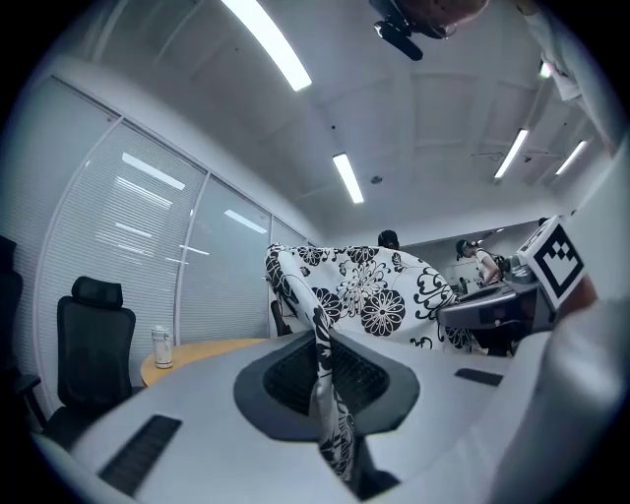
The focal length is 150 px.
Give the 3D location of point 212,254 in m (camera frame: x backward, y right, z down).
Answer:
(-1.269, -1.006, 0.005)

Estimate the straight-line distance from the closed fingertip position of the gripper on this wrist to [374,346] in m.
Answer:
0.042

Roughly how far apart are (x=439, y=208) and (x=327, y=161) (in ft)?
9.415

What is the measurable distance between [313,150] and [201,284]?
274.2cm

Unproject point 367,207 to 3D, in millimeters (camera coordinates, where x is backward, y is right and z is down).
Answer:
(-3785, 1381, -1259)

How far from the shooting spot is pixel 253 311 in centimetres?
158.2

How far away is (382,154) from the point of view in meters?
2.515

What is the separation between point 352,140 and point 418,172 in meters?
1.840

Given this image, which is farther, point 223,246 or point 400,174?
point 400,174

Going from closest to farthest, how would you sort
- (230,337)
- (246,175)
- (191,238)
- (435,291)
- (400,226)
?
(435,291) → (191,238) → (230,337) → (246,175) → (400,226)

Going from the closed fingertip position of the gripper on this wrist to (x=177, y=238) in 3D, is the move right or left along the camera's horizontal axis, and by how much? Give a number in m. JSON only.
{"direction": "left", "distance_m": 1.175}

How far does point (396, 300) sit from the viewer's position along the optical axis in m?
0.199

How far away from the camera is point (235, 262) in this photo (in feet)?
4.961

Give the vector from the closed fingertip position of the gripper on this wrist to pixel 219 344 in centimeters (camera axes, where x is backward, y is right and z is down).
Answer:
(-81.9, -76.1, 64.6)

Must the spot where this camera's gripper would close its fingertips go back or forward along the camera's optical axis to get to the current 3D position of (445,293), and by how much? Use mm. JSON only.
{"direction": "forward", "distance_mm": 48}

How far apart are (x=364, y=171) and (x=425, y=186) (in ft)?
5.788

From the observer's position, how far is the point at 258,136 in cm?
203.5

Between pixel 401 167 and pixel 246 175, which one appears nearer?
pixel 246 175

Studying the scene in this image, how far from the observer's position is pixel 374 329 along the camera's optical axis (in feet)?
0.630

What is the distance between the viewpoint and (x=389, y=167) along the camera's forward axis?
2.806 metres

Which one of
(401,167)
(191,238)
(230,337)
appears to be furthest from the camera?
(401,167)

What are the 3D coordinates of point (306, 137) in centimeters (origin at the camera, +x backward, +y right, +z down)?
(-218.2, -16.6, -201.9)

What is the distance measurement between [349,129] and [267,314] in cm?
316.4

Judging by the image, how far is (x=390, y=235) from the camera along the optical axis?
1.154 metres

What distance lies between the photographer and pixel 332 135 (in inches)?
85.93

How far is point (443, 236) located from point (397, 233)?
1098 millimetres

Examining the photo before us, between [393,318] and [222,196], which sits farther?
[222,196]
